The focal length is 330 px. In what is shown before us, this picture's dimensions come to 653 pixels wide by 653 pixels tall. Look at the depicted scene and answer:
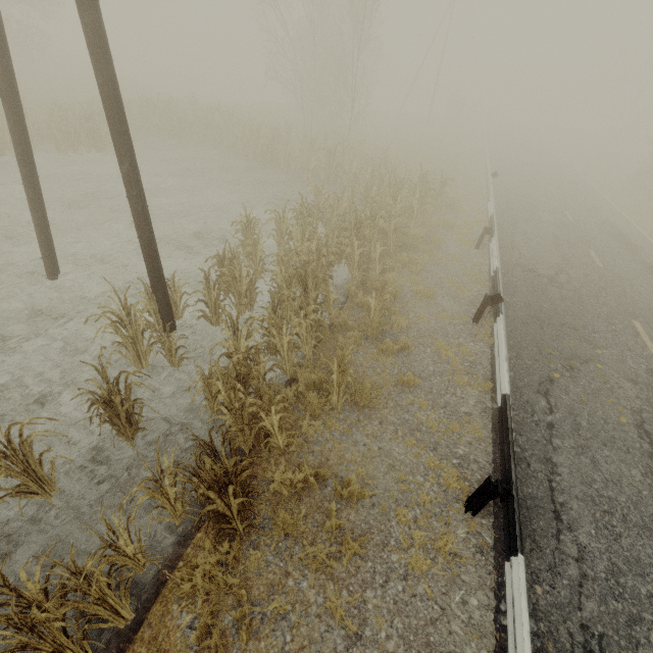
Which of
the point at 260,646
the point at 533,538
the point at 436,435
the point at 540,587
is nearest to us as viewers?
the point at 260,646

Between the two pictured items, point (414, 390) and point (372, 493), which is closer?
point (372, 493)

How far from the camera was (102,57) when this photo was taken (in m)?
4.22

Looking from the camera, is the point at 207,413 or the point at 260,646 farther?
the point at 207,413

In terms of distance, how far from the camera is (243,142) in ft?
58.9

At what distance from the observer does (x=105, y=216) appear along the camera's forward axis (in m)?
11.2

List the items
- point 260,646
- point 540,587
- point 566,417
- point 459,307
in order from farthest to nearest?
1. point 459,307
2. point 566,417
3. point 540,587
4. point 260,646

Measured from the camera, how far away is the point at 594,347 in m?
7.97

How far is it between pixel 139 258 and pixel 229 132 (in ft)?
44.8

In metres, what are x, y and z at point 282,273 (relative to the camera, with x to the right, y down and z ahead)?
(-0.99, -1.17, 7.25)

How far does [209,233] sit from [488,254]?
32.7 ft

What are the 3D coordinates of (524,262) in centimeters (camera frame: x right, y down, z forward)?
(692, -222, 1139)

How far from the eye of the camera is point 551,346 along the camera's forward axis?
785 centimetres

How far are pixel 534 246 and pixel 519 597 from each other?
12487 millimetres

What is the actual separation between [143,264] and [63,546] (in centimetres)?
712

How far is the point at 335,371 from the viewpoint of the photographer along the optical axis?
5.25 metres

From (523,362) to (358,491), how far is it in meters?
5.03

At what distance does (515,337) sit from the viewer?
8.03m

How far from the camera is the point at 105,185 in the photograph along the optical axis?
1323 cm

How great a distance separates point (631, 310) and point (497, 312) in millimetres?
5334

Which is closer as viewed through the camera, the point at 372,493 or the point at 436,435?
the point at 372,493

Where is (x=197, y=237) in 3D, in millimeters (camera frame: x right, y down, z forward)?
(-4311, -2982, 10906)
